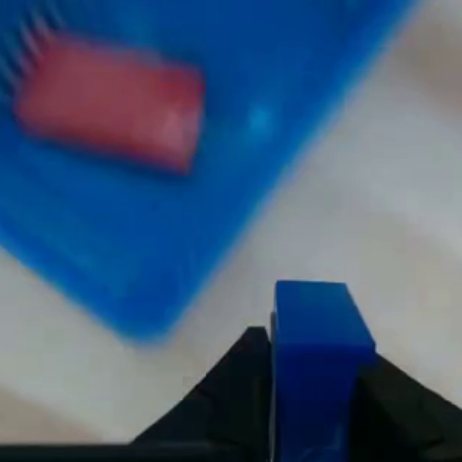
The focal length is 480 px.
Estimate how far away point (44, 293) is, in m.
0.189
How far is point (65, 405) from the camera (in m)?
0.189
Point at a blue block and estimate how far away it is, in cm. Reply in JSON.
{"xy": [322, 340], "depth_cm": 8.0}
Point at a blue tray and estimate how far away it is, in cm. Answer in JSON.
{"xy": [124, 233], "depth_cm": 18.4}
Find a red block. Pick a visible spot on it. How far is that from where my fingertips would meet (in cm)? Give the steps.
Where the fingertips would meet: at (299, 348), depth ≈ 10.9 cm
Red block: at (111, 100), depth ≈ 17.1 cm
Ahead = object depth - fingertip depth = 17.1 - 10.9 = 6.2 cm
Right of the fingertips ≈ -6.2 cm
Down from the fingertips ≈ -7.8 cm
Distance = √(ahead² + right² + down²) = √(6.2² + (-6.2)² + (-7.8)²) = 11.7 cm
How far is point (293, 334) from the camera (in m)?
0.082
